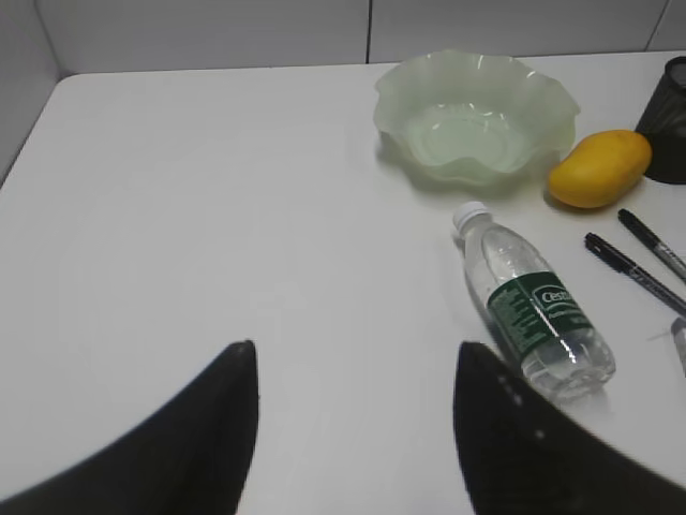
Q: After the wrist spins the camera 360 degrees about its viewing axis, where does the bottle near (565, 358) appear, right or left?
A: right
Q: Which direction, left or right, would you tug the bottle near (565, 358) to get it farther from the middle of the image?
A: right
